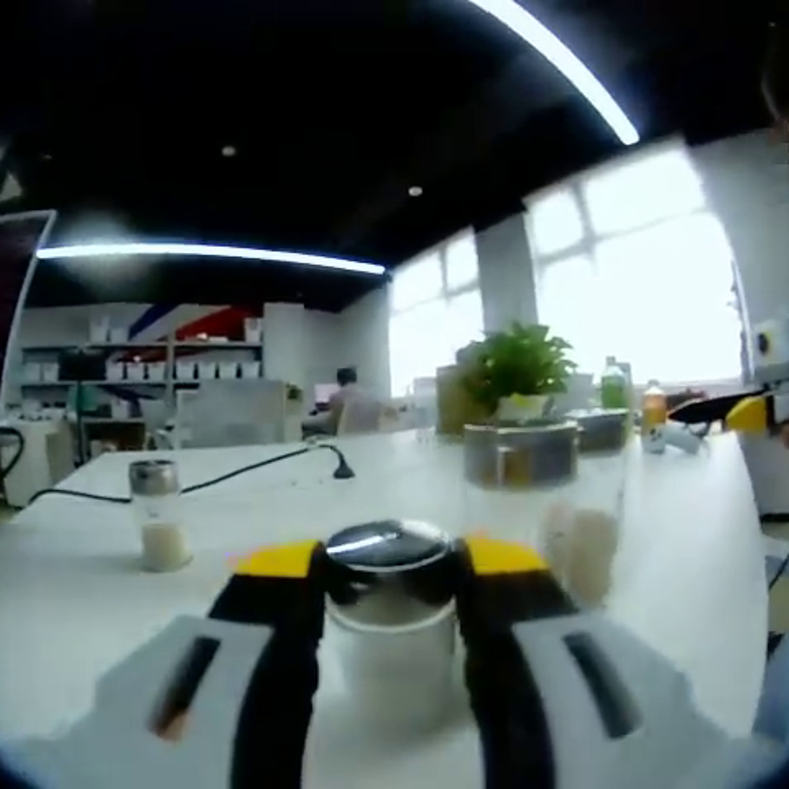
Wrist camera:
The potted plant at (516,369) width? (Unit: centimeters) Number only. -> 28.4
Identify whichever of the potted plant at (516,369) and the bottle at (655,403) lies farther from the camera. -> potted plant
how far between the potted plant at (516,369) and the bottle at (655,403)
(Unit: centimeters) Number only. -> 44.9
